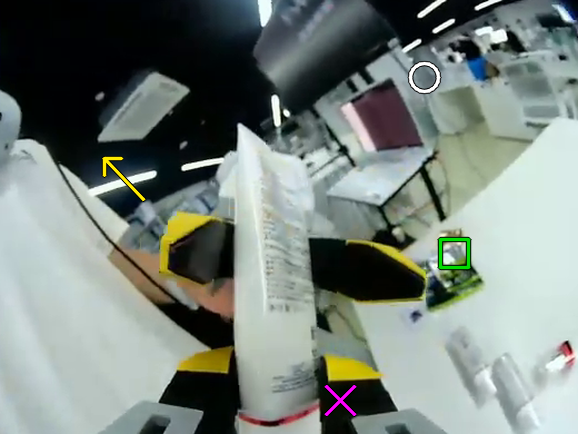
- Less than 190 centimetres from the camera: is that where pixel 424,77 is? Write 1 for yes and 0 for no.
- 0
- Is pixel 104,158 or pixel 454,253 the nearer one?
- pixel 454,253
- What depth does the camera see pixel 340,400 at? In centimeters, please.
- 6.2 centimetres
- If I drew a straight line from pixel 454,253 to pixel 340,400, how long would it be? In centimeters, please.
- 47.1 centimetres
